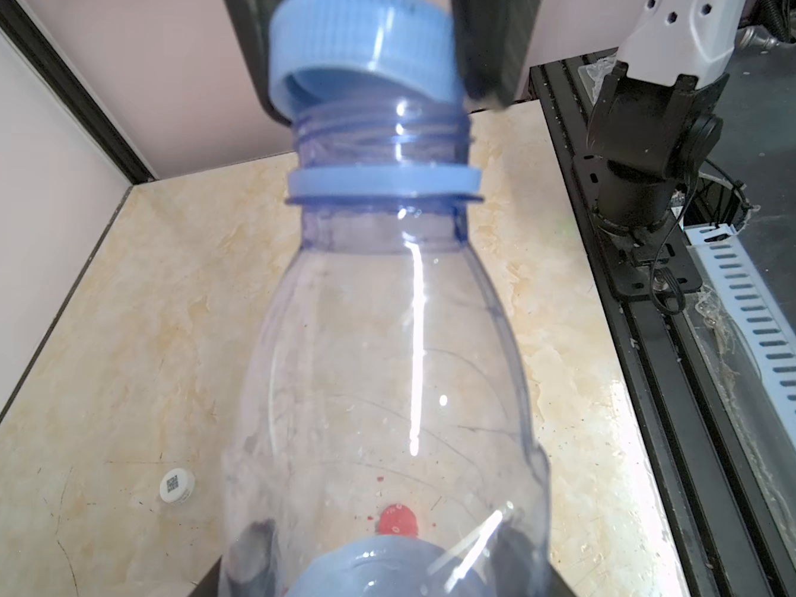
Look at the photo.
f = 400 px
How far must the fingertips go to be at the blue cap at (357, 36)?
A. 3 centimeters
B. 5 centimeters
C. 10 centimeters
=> C
